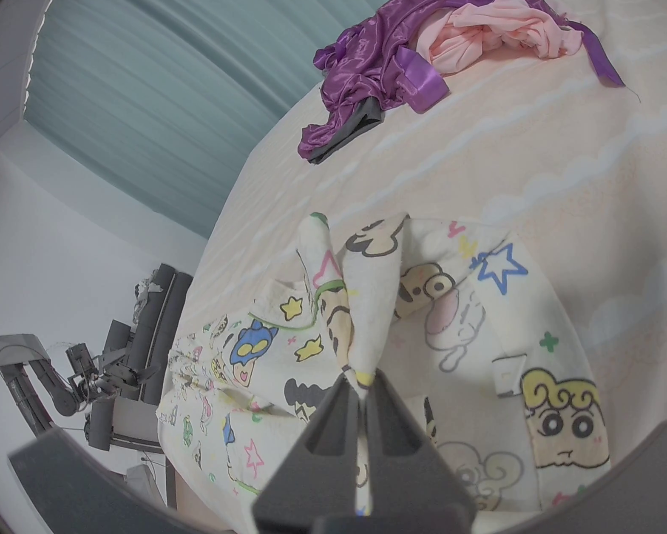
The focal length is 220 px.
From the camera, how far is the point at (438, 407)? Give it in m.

Roughly 0.086 meters.

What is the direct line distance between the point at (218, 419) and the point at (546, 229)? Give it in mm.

Roughly 298 millimeters.

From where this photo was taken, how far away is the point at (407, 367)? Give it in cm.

Roughly 10.7 centimeters.

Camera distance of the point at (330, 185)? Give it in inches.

Roughly 10.3 inches.

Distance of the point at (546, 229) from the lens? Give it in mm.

Roughly 79 millimeters.

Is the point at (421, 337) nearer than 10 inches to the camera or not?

Yep.

